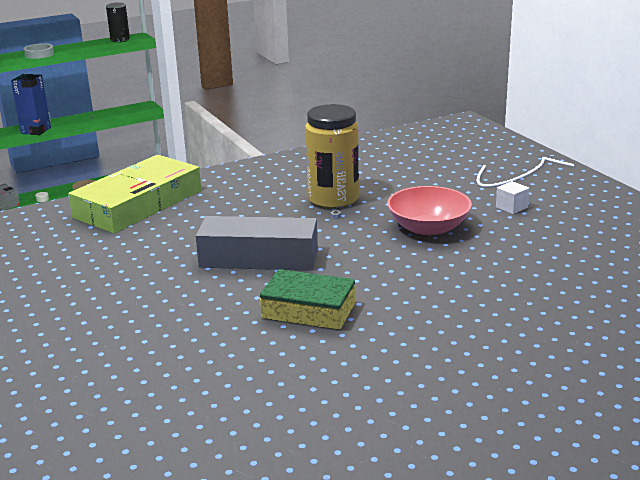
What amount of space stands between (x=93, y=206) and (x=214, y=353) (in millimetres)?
378

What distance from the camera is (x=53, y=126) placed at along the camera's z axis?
317.2cm

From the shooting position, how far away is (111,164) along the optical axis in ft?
11.67

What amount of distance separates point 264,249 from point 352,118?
0.799ft

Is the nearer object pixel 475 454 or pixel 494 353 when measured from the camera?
pixel 475 454

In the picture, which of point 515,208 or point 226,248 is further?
point 515,208

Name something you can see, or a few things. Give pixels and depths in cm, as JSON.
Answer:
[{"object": "jar", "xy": [332, 156], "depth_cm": 129.2}, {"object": "bowl", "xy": [429, 209], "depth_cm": 130.1}]

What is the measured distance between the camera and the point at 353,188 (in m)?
1.33

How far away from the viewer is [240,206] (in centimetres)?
135.1

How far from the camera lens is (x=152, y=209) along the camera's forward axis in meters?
1.33

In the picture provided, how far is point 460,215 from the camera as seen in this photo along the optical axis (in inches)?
48.02

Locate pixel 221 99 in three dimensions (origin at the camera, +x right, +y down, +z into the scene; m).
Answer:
(-0.444, -0.634, 4.215)

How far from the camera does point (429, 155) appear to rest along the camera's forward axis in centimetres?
150.4

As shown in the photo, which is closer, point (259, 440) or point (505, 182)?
point (259, 440)

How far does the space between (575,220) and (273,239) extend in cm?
42.5

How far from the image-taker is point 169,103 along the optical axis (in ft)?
8.62

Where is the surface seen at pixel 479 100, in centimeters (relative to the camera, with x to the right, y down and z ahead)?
(70.0, -61.2, 409.8)

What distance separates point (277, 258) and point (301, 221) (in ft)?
0.20
